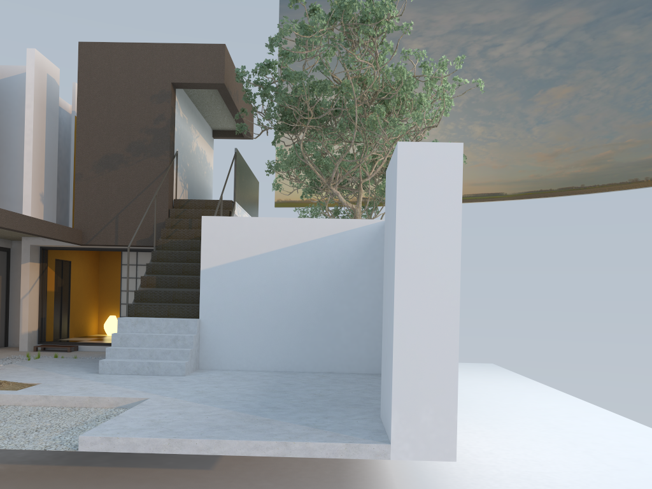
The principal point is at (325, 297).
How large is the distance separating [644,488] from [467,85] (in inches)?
712

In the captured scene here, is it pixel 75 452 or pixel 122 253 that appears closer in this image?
pixel 75 452

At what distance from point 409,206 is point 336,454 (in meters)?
1.92

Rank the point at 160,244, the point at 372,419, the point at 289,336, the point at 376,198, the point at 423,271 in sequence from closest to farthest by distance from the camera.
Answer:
the point at 423,271 → the point at 372,419 → the point at 289,336 → the point at 160,244 → the point at 376,198

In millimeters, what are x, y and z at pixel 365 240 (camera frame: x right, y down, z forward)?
(571, -835, 8196)

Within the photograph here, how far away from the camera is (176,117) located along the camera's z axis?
1080 centimetres

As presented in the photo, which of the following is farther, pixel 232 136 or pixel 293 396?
pixel 232 136

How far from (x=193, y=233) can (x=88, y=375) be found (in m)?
3.46

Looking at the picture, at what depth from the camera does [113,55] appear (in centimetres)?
1042

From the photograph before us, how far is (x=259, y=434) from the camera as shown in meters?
4.37

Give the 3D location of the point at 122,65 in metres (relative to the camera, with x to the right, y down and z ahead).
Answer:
(-3.77, -4.29, 10.42)

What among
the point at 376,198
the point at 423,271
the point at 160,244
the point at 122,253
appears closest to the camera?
the point at 423,271

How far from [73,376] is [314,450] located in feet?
14.4

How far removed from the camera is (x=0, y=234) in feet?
34.1

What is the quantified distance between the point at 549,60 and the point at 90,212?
1639 centimetres

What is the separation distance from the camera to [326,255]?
8.20 meters

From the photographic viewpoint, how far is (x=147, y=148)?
10.4 m

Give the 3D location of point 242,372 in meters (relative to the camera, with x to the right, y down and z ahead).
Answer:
(-1.18, 1.06, 7.94)

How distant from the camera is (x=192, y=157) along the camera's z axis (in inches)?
474

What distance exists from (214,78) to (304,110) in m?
1.74

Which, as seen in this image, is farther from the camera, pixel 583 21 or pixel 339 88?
pixel 583 21

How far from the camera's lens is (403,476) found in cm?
583

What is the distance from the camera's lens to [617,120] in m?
17.9
